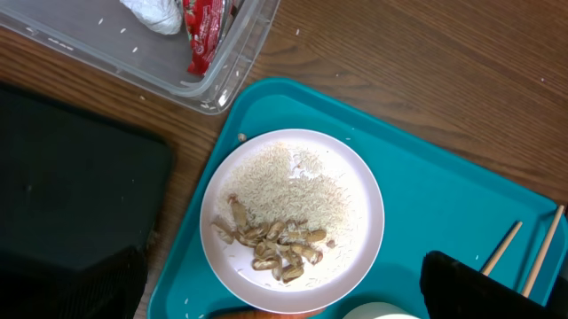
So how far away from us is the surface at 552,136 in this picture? 13.6 inches
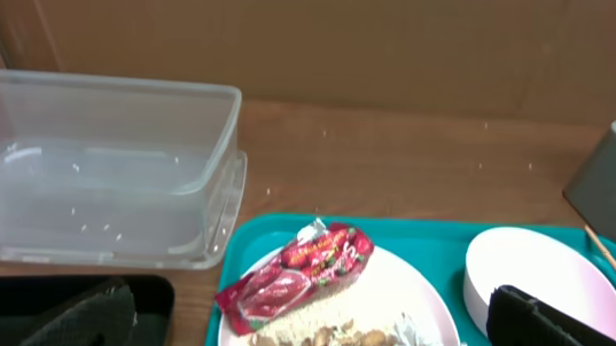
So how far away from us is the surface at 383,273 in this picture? 13.6 inches
